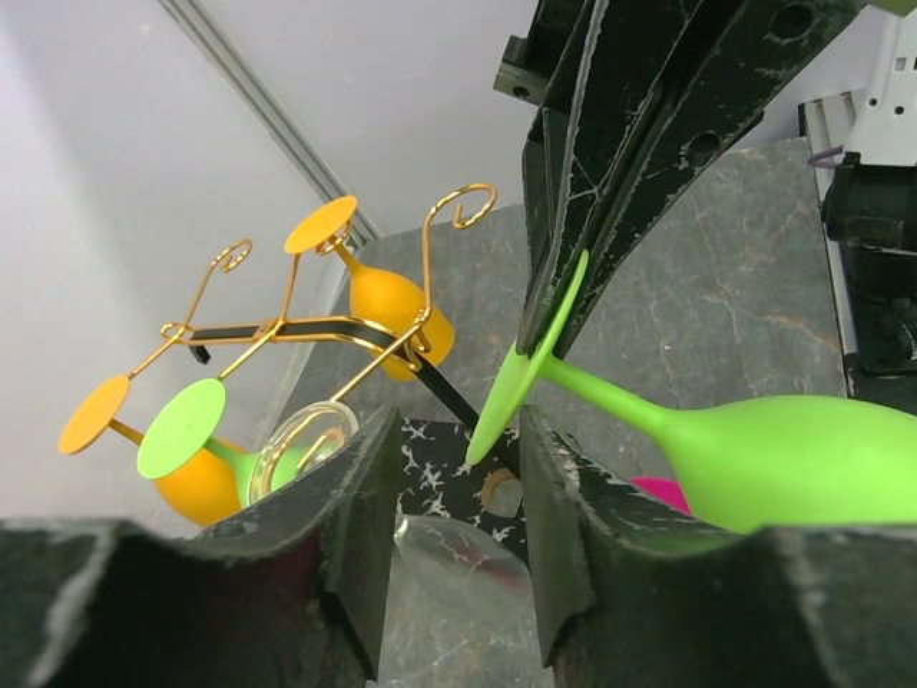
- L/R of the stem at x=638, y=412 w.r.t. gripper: right
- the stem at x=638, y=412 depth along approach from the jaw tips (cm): 1.2
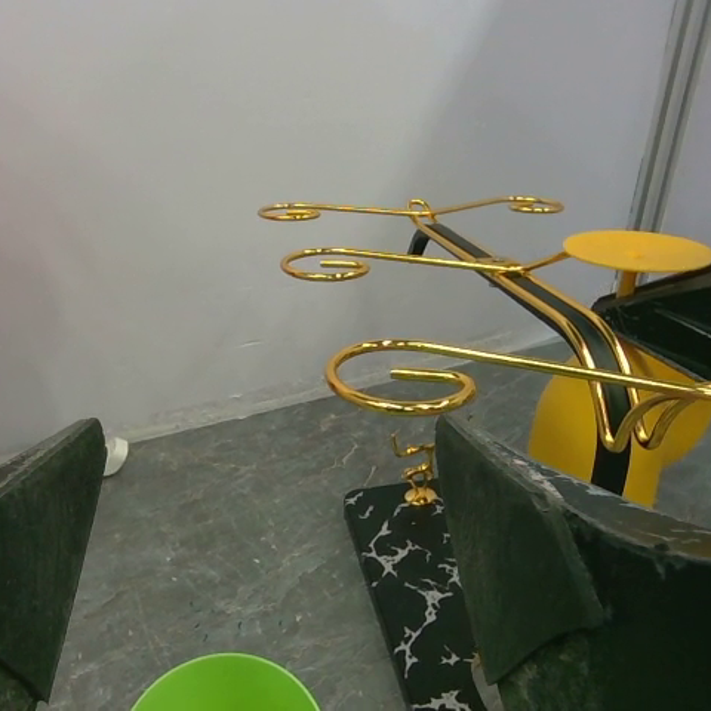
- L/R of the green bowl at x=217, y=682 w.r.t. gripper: left
